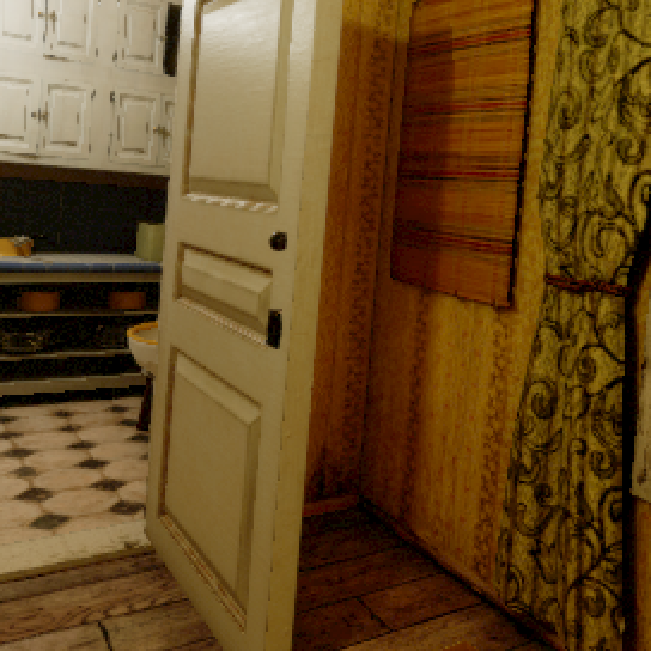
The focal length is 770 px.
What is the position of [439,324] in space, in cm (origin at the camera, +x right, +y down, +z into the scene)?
(45, -1, 290)

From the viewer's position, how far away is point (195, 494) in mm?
2648

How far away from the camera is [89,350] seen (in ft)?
16.4

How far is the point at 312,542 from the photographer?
10.4 feet

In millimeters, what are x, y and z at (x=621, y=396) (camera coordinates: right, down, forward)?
(803, 190, 1997)

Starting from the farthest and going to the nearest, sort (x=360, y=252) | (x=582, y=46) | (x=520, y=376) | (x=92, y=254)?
(x=92, y=254) > (x=360, y=252) > (x=520, y=376) > (x=582, y=46)

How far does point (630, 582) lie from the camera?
2.11 m

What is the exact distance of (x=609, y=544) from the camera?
205 cm

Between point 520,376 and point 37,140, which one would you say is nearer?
point 520,376

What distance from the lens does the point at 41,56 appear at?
4.57 metres

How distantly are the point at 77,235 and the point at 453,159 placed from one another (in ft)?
10.7

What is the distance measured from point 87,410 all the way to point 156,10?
2395 millimetres

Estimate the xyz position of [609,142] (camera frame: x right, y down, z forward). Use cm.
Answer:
(77, -50, 193)

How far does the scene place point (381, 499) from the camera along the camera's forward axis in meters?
3.30

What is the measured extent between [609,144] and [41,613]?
86.8 inches

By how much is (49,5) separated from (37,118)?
2.08 ft

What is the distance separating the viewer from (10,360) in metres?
4.74

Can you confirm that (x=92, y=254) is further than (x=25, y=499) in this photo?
Yes

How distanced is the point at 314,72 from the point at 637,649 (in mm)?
1772

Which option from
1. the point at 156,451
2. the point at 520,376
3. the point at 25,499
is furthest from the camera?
the point at 25,499

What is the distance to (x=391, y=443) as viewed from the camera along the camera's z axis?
3228 mm

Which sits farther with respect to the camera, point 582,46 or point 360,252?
point 360,252

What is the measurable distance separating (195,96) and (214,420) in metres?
1.11
